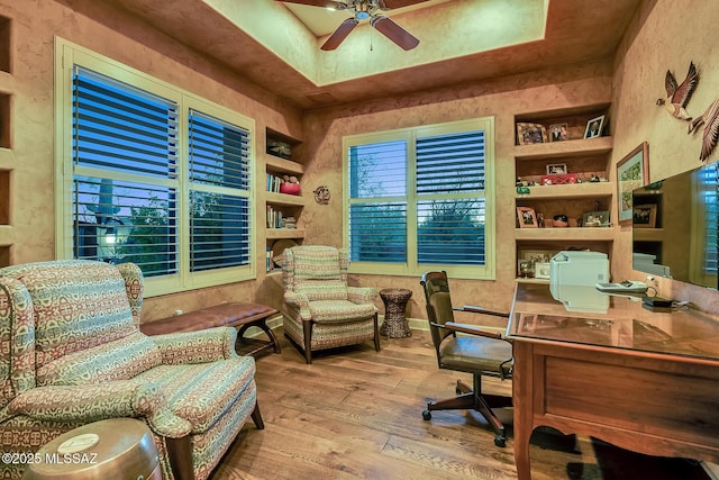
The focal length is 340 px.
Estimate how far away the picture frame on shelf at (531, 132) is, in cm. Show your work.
Edges: (516, 133), (546, 133)
Real size ~ 34.2 cm
Size in pixels = 546 - 516 = 30 px
Depth = focal length * real size / size in pixels = 340 * 34.2 / 30 = 387.6 cm
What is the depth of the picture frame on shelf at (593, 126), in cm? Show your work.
Edges: (604, 115), (584, 138)
Real size ~ 32.6 cm
Size in pixels = sqrt((604 - 584)**2 + (138 - 115)**2) = 30 px
Depth = focal length * real size / size in pixels = 340 * 32.6 / 30 = 369.5 cm
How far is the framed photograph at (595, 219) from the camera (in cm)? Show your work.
Edges: (581, 218), (610, 218)
Real size ~ 30.1 cm
Size in pixels = 610 - 581 = 29 px
Depth = focal length * real size / size in pixels = 340 * 30.1 / 29 = 352.9 cm
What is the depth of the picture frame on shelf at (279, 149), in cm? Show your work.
Edges: (267, 146), (292, 152)
Real size ~ 35.1 cm
Size in pixels = sqrt((292 - 267)**2 + (152 - 146)**2) = 26 px
Depth = focal length * real size / size in pixels = 340 * 35.1 / 26 = 459.0 cm
